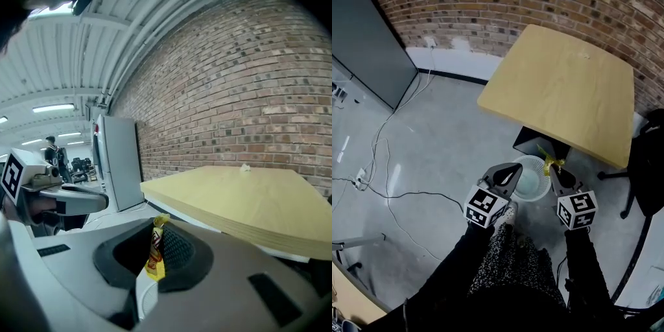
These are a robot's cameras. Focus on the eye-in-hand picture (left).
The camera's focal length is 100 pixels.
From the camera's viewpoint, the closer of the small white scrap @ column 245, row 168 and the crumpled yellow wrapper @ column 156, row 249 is the crumpled yellow wrapper.
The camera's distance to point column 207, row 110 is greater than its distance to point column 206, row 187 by 404 millimetres.
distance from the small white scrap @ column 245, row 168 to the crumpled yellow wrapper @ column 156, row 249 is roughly 588 millimetres
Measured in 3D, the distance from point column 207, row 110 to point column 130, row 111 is 1524 millimetres.
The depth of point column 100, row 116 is 1140 millimetres.
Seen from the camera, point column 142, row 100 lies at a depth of 1337 millimetres.
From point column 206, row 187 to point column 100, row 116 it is 1559 millimetres.
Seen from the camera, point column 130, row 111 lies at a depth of 1682 millimetres.
